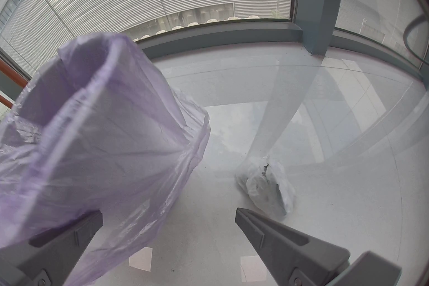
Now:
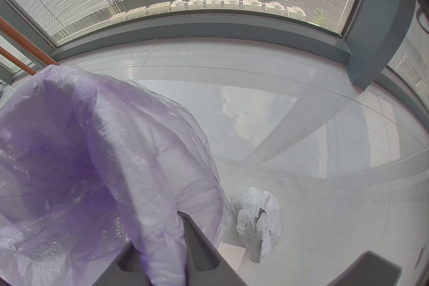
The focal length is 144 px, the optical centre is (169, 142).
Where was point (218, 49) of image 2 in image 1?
[187, 60]
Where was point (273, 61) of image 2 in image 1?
[236, 57]
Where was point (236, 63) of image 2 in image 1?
[205, 66]
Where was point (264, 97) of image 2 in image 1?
[236, 85]
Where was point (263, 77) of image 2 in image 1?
[231, 71]
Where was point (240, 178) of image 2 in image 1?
[237, 156]
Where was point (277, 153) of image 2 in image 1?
[263, 125]
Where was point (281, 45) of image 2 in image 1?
[240, 43]
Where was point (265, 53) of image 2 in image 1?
[227, 52]
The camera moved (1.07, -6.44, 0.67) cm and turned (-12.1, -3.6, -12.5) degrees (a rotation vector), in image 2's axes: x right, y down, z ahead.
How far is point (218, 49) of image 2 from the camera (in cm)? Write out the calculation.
Match in image 1: (187, 60)
Lens distortion: too large to triangulate
Depth ≈ 34.7 cm
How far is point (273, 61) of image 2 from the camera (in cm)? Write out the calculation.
Match in image 1: (236, 57)
Lens distortion: too large to triangulate
Depth ≈ 29.1 cm
